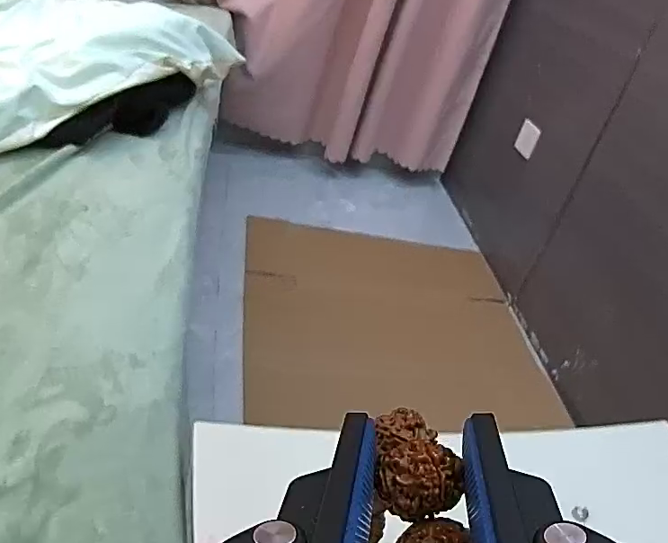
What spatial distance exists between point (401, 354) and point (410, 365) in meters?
0.032

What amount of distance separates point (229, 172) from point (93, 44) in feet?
3.105

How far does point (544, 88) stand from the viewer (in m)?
1.346

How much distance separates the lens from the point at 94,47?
0.661m

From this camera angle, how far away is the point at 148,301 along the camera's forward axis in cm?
45.4

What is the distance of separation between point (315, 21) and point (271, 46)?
141 millimetres

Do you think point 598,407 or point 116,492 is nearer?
point 116,492

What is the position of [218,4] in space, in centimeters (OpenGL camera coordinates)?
(-34.5, 74.0, -140.5)

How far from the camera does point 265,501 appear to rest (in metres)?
0.325

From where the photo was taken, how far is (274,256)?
1.321 metres

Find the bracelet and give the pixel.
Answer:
[418, 476]

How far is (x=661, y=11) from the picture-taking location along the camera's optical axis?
3.047 feet

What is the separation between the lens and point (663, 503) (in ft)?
1.241

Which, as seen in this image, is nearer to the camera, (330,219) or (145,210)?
(145,210)

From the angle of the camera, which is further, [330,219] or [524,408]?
[330,219]

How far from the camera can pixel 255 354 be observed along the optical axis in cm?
105.3

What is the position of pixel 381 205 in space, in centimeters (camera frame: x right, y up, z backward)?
(14.3, 20.1, -167.5)

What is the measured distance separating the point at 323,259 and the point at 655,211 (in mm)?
777
